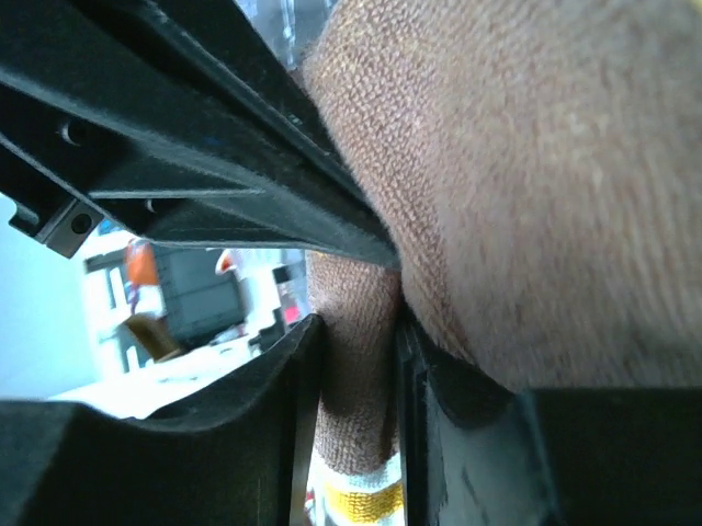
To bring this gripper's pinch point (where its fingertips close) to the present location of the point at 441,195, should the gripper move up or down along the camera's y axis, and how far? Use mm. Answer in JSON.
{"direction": "up", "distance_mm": 32}

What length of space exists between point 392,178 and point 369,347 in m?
0.050

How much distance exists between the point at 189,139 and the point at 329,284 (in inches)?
1.99

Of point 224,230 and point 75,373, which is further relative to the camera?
point 75,373

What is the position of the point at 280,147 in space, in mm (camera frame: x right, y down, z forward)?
(-16, -26, 108)

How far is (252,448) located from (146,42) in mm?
83

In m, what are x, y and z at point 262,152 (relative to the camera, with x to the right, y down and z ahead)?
(-0.018, -0.022, 0.098)

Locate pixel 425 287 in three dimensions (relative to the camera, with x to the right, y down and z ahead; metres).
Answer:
(0.016, 0.005, 0.101)

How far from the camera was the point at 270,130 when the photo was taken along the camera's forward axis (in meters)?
0.106

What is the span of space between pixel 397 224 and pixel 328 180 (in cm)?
2.0

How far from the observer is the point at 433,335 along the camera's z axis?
11.0 centimetres

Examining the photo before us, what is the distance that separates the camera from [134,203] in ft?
0.443

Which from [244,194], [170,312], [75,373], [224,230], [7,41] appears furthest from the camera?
[75,373]

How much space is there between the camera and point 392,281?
121mm

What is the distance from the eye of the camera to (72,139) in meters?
0.114

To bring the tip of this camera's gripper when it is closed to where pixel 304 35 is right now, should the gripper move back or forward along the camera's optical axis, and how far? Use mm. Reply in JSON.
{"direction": "forward", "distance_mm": 69}

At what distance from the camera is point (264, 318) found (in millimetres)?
2304

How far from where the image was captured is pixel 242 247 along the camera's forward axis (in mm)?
137

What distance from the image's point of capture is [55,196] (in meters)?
0.136

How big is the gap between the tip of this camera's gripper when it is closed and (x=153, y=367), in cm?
254.8

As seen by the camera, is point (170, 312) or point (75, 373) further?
point (75, 373)

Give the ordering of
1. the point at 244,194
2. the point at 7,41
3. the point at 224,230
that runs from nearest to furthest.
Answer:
the point at 7,41 → the point at 244,194 → the point at 224,230

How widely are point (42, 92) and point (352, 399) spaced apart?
97 mm

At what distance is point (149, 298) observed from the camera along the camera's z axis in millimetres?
2454

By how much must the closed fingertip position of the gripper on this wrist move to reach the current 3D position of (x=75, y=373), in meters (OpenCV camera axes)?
(-1.518, 0.590, 2.566)

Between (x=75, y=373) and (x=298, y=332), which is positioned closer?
(x=298, y=332)

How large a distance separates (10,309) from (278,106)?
10.522 ft
